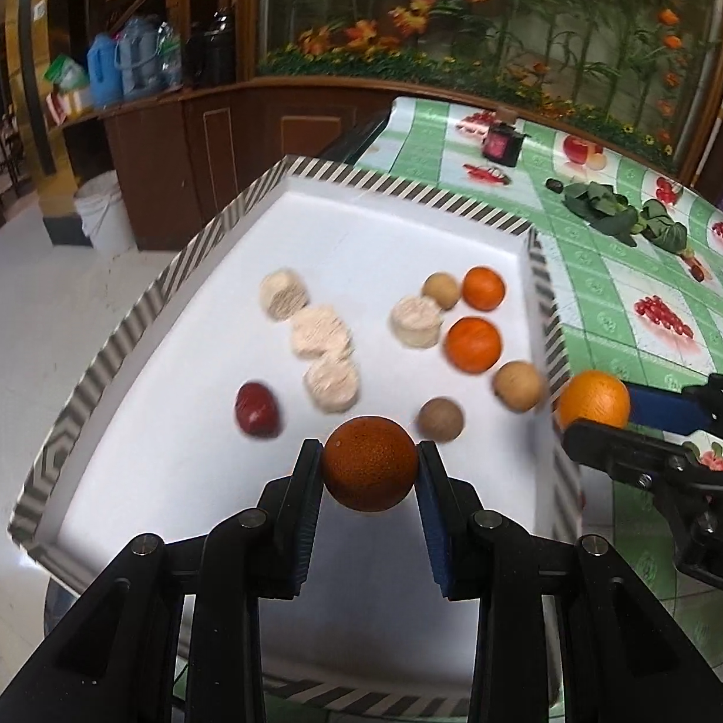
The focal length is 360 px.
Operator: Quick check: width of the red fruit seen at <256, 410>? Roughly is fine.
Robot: My estimate is 2 centimetres.
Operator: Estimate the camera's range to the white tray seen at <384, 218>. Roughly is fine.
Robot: That's 30 centimetres.
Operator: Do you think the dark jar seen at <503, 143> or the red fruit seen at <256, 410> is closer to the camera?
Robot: Pretty sure it's the red fruit.
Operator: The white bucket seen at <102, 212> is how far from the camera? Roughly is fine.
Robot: About 125 centimetres from the camera.
